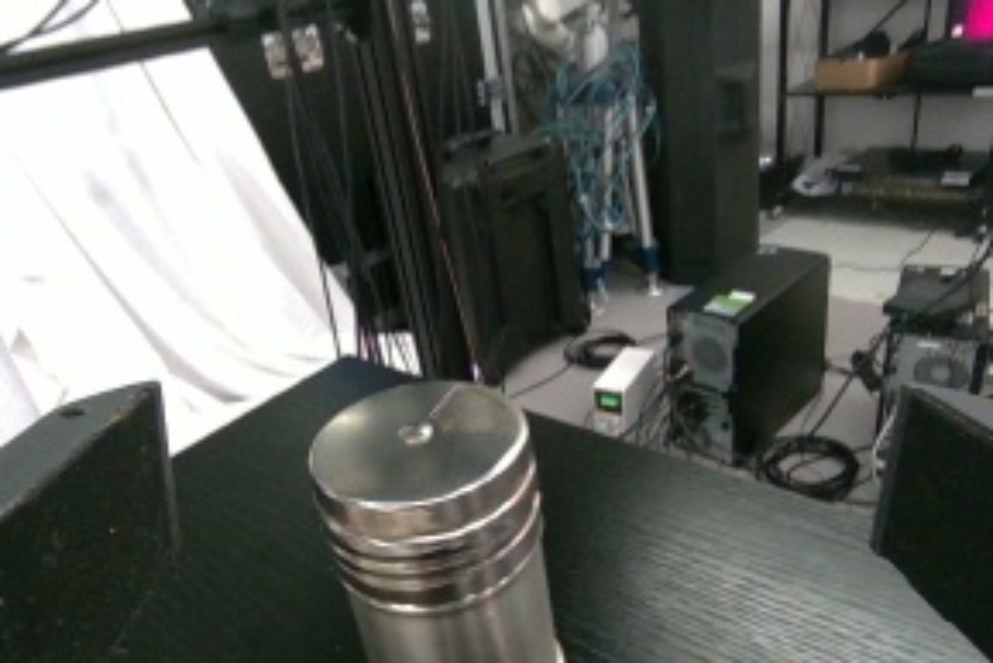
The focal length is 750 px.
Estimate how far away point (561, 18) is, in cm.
243.4
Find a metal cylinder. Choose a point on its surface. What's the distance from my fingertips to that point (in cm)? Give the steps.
Where the fingertips would meet: pixel (512, 409), depth ≈ 11.2 cm
Metal cylinder: pixel (424, 482), depth ≈ 12.7 cm
Ahead = object depth − fingertip depth = 12.7 − 11.2 = 1.5 cm
Right of the fingertips ≈ -1.4 cm
Down from the fingertips ≈ 1.3 cm
Total distance = √(ahead² + right² + down²) = √(1.5² + (-1.4)² + 1.3²) = 2.4 cm
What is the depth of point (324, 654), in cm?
19.8
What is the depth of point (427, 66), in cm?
218.4
